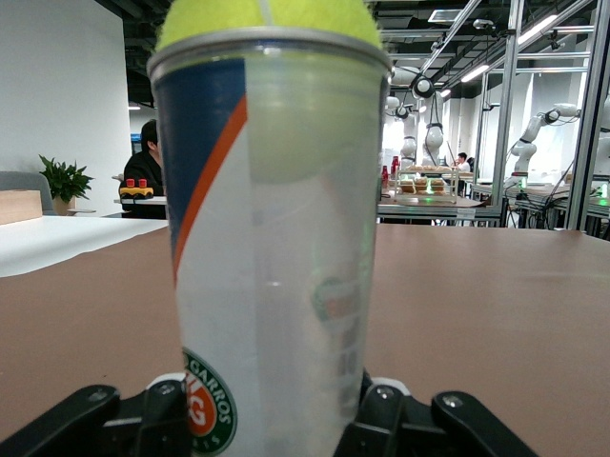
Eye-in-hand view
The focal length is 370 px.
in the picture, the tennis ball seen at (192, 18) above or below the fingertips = above
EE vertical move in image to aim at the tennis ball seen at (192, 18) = up
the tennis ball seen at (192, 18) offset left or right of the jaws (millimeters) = 13 left
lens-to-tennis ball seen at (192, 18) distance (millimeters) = 73
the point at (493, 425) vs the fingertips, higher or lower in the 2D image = lower
